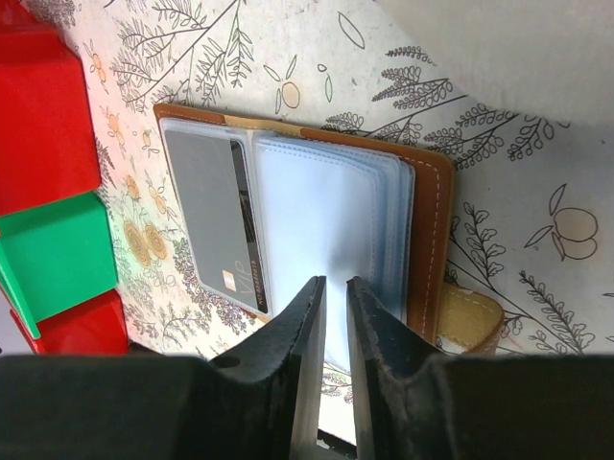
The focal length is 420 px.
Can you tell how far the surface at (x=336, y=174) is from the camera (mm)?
Close to 132 mm.
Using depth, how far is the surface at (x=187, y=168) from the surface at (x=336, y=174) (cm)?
About 9.5 cm, straight-line.
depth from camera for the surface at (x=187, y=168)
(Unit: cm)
About 20.1 cm from the camera.
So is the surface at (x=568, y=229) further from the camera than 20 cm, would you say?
No.
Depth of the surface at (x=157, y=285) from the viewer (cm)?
It's roughly 33.4 cm from the lens.
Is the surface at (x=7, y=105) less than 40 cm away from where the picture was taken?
Yes.
